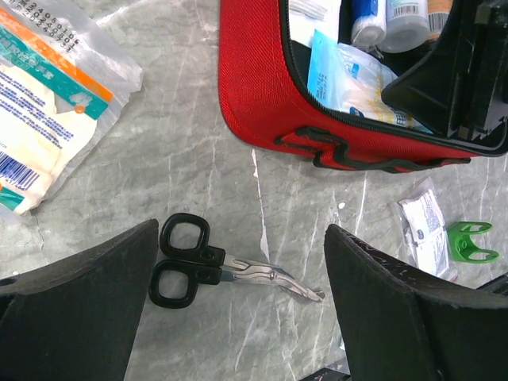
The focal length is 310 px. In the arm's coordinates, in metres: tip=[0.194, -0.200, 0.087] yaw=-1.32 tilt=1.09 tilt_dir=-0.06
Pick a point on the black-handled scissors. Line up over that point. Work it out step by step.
Black-handled scissors: pixel (202, 262)
Spot straight below the gripper: (188, 229)
Error right in the image ≈ 0.009 m
Error up in the image ≈ -0.022 m
Image right, in the arm's axes = (cos(yaw), sin(yaw)) = (cos(-1.32), sin(-1.32)) = (0.248, -0.969)
Image up, in the arm's axes = (-sin(yaw), cos(yaw)) = (0.969, 0.248)
Move = error right · image right + error up · image up = 0.009 · (0.248, -0.969) + (-0.022) · (0.969, 0.248) = (-0.019, -0.014) m
Target = tip + move = (0.194, -0.200) + (-0.019, -0.014) = (0.175, -0.214) m
Distance to move = √((-0.019)² + (-0.014)²) = 0.024 m
Lined up before moving (within 0.02 m)? 0.024 ≥ 0.02, so no
